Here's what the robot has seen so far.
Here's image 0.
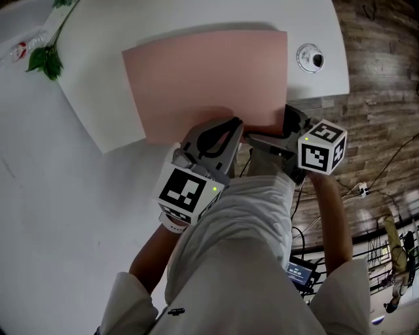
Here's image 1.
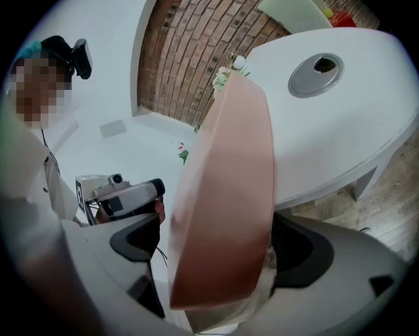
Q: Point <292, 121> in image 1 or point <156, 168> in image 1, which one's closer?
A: point <292, 121> in image 1
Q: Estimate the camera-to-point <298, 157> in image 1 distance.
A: 6.4 centimeters
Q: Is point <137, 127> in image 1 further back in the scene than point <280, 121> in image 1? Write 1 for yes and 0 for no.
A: 1
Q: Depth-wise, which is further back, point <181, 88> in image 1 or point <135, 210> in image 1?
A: point <181, 88> in image 1
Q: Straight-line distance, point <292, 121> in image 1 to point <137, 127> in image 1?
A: 101.4 centimeters
